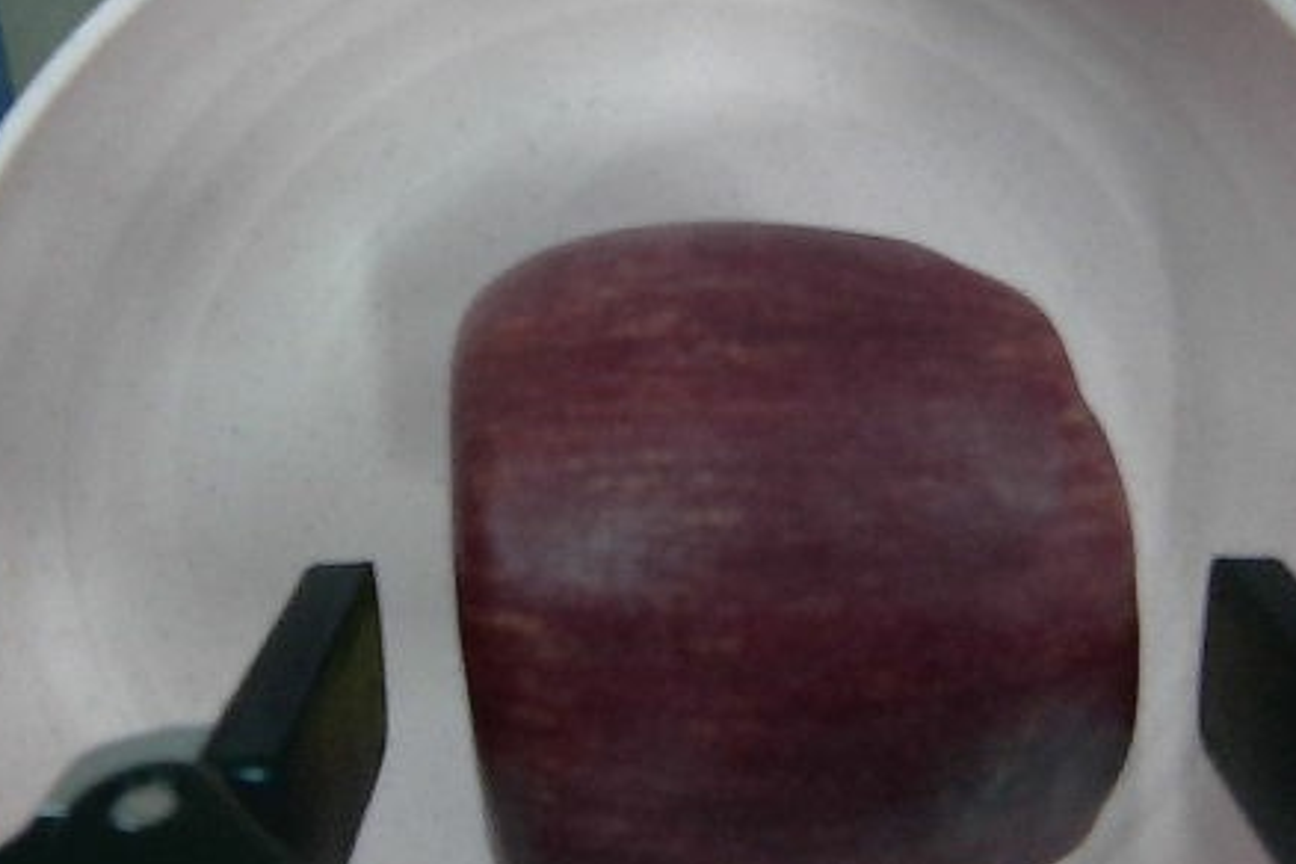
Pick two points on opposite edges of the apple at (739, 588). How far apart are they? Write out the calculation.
Physical size ≈ 6.0 cm
Endpoints: (460, 604), (1131, 567)
Size in the image = √((1131 − 460)² + (604 − 567)²) = 672 px
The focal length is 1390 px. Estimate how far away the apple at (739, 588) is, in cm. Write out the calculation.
Distance = focal length × physical size / size in the image = 1390 × 6.0 / 672 = 12.4 cm
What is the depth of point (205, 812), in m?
0.099
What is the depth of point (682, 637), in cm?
11.5
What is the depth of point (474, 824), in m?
0.207
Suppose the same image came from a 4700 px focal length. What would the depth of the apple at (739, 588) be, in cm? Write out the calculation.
Distance = focal length × physical size / size in the image = 4700 × 6.0 / 672 = 42.0 cm
